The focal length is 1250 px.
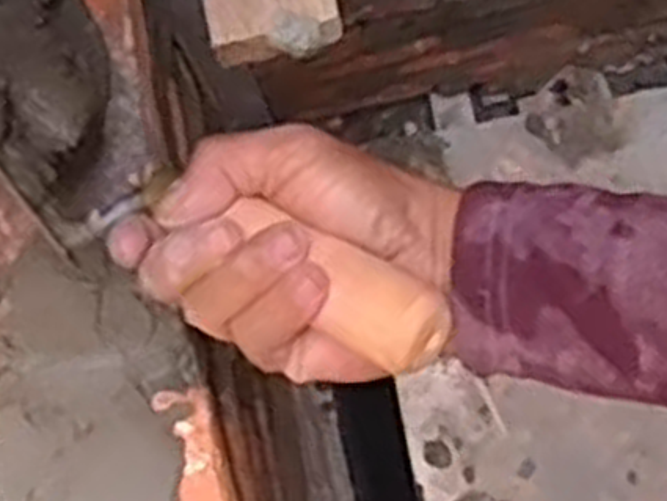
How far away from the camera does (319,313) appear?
41.7 centimetres

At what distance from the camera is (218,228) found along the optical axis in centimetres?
43.3

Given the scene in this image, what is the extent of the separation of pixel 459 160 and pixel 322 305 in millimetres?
759

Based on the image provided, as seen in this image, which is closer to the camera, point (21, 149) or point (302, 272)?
point (302, 272)

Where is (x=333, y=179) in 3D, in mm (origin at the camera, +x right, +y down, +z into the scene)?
(0, -24, 431)

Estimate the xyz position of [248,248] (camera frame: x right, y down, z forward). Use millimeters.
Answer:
(-28, -1, 422)

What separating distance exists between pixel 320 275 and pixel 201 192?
5.5 cm

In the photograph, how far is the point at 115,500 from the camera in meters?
0.556

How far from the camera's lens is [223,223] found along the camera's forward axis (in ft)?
1.428

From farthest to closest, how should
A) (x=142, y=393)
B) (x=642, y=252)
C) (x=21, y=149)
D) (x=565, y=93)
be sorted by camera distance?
(x=565, y=93)
(x=142, y=393)
(x=21, y=149)
(x=642, y=252)

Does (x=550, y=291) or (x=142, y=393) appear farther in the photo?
(x=142, y=393)

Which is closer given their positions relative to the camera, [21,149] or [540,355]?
[540,355]

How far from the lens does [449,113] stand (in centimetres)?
117.9

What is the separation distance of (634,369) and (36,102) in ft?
0.840

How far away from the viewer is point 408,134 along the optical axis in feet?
3.898

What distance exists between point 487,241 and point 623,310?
0.176 ft

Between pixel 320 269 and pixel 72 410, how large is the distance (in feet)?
0.636

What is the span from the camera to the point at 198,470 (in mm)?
561

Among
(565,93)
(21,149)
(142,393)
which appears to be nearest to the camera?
(21,149)

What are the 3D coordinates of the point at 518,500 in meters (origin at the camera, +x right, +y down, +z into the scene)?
(0.164, 0.220, 1.110)

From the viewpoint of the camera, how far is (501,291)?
426mm

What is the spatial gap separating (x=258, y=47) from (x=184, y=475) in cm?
19.3

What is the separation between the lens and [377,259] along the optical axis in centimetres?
42.7
